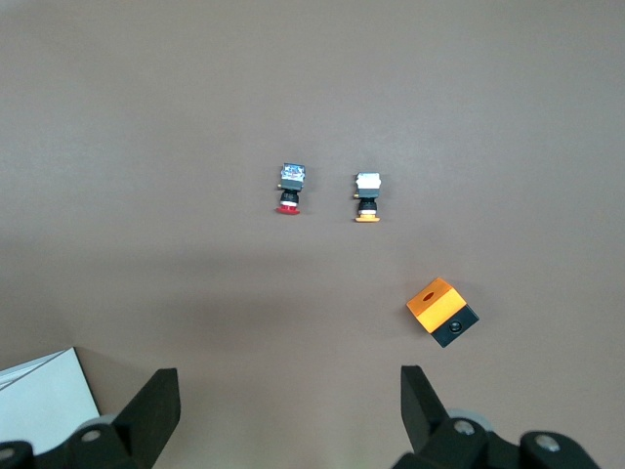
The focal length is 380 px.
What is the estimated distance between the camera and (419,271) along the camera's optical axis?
2.091ft

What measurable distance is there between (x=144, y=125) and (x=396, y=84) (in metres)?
0.418

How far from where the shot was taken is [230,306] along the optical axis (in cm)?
65.1

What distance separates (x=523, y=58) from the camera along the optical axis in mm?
592

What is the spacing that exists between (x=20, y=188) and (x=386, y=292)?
2.122 feet

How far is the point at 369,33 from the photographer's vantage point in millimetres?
594

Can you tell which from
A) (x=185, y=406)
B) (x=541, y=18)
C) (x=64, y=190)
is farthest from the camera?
(x=185, y=406)

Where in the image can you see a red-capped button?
(290, 189)

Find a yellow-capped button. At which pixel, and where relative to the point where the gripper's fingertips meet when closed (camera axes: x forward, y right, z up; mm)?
(368,195), offset (437, 96, 123)

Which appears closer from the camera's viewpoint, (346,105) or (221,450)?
(346,105)

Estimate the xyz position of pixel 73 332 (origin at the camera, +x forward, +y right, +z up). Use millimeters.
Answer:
(663, -427, -171)

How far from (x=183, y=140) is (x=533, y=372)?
71.8 cm

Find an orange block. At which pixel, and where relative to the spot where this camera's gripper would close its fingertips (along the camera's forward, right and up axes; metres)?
[441, 311], offset (0.402, 0.201, -0.053)

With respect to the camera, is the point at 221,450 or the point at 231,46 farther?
the point at 221,450

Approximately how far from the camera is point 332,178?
623 millimetres

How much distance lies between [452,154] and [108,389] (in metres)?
0.724

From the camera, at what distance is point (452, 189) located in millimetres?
620

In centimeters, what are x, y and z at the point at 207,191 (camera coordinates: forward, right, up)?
(63.0, -17.9, 7.5)

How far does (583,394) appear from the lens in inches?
25.71

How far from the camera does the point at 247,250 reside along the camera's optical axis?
640 mm
